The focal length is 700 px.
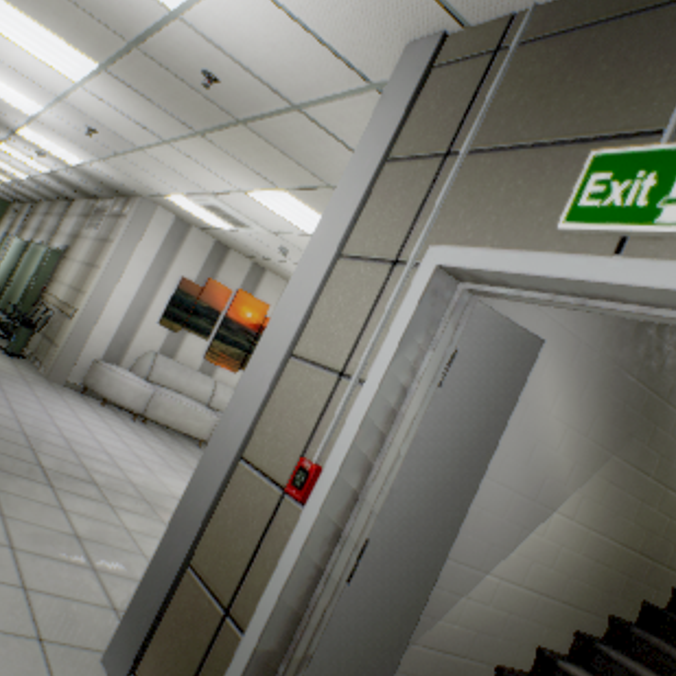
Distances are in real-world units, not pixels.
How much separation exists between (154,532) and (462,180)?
4.08 metres

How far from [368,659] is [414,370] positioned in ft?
3.59

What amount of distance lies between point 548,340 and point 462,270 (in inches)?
72.1

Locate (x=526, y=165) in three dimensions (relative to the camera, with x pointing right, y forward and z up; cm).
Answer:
(66, 244, 60)

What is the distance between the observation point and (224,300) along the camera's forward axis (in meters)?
12.3

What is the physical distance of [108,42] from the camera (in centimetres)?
547

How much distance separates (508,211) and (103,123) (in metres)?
6.76

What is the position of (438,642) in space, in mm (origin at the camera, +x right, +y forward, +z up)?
(573, 3977, -1727)

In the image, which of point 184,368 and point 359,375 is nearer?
point 359,375

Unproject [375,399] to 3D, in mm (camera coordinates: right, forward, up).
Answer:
(132, 2468, -216)

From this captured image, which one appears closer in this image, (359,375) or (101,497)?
(359,375)

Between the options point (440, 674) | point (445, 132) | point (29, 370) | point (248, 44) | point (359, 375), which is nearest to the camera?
point (359, 375)

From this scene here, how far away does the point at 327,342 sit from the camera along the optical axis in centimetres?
294

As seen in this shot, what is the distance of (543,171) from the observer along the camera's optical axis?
92.9 inches

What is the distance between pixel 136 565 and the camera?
4630 millimetres

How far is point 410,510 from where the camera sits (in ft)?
8.61

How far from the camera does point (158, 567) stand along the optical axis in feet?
10.3

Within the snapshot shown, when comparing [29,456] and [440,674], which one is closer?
[440,674]

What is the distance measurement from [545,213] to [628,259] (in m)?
0.45

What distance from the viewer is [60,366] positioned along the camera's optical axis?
11.1m

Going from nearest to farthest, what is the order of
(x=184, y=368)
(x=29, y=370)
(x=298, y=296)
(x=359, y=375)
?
1. (x=359, y=375)
2. (x=298, y=296)
3. (x=29, y=370)
4. (x=184, y=368)

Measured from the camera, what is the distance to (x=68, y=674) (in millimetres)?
2936

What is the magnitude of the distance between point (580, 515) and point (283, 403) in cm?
246
